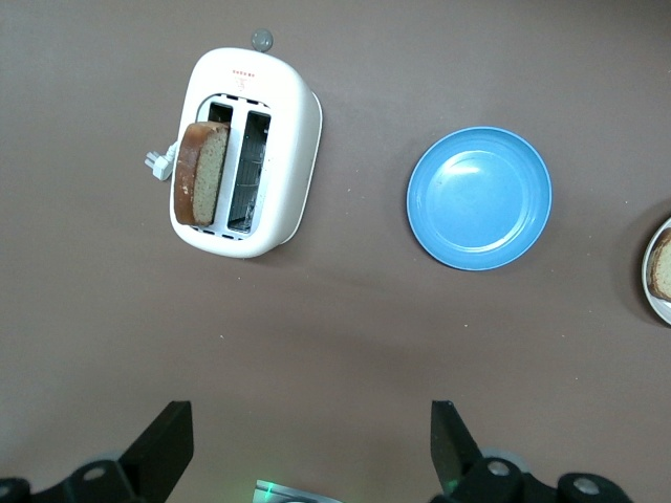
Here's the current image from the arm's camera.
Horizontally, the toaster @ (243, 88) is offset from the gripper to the left.
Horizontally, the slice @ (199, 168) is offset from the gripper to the left.
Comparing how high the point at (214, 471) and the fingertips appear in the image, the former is lower.
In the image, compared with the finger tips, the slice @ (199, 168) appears higher.
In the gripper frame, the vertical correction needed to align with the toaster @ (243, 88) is 21.2 centimetres up.
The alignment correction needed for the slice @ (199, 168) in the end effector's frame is 12.1 centimetres left and 12.5 centimetres up.
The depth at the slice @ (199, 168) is 37.9 centimetres.
